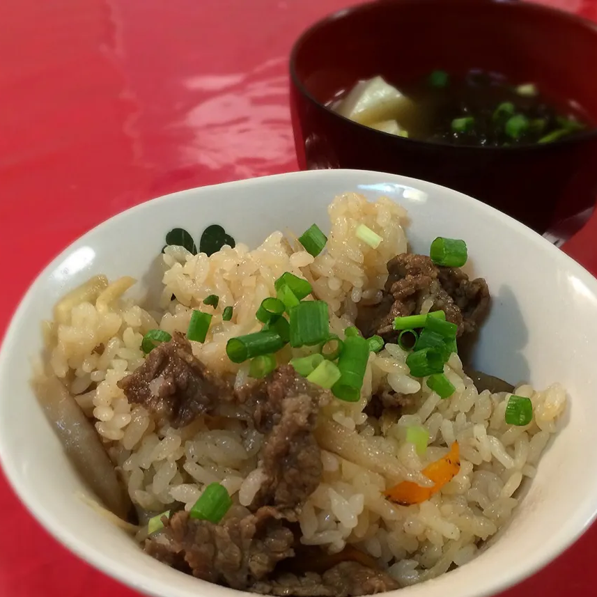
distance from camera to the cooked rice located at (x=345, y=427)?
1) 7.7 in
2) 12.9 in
1
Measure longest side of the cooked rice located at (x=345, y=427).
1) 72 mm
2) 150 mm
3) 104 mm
3
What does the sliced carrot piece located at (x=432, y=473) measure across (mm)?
5 mm
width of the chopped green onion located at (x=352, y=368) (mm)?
6 mm
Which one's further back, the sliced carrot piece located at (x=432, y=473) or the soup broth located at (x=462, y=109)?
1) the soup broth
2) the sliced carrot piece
1
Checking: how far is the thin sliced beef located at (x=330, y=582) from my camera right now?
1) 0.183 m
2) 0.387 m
1
